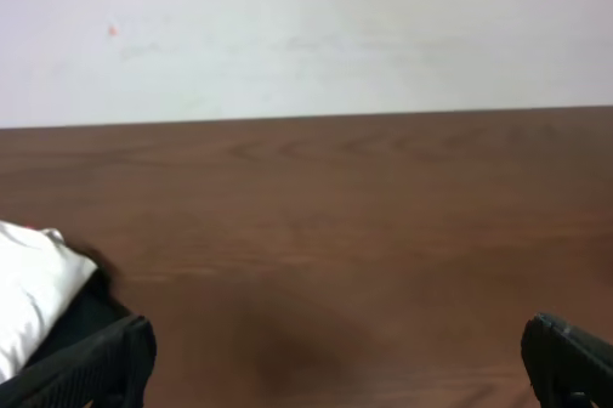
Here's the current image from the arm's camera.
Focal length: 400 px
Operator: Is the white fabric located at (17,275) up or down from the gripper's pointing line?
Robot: down
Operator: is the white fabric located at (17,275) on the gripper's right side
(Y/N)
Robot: N
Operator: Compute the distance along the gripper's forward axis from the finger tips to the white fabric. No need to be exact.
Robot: 212 mm
